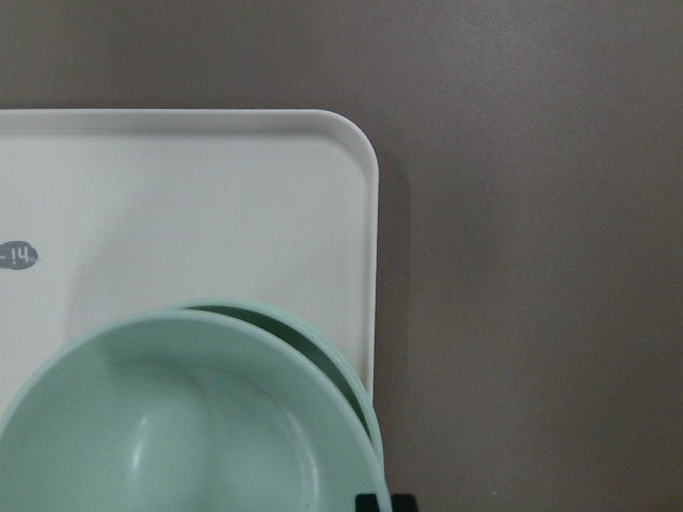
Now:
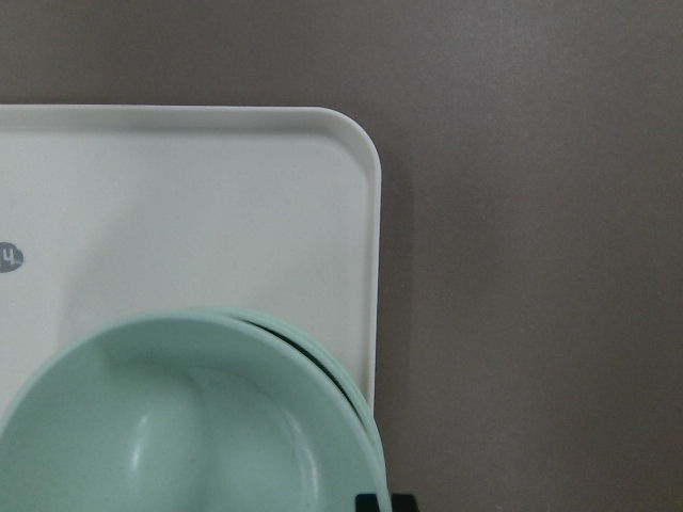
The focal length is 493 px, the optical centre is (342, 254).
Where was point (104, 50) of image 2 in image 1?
[112, 57]
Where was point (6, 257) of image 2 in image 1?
[21, 255]
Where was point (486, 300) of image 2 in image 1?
[480, 293]
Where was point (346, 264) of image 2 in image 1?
[345, 259]
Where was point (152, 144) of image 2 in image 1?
[158, 146]
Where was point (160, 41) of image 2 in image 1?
[166, 47]
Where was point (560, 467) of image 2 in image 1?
[554, 455]
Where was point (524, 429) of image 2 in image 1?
[518, 418]
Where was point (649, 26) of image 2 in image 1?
[636, 28]
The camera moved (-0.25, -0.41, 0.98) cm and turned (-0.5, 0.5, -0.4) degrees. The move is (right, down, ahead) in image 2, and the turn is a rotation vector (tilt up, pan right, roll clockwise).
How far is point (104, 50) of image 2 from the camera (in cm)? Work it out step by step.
Same point in image 1: (112, 57)
Lens distortion: small
Without the rotation = (112, 57) rotated by (0.5, -0.5, 0.4) degrees = (107, 50)
Shift in x = 107 − 104 = 3 px, too small to triangulate
Depth ≈ 26.8 cm
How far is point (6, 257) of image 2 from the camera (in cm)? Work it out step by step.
Same point in image 1: (21, 255)
Lens distortion: small
Without the rotation = (21, 255) rotated by (0.5, -0.5, 0.4) degrees = (15, 248)
Shift in x = 15 − 6 = 9 px, too small to triangulate
Depth ≈ 26.4 cm
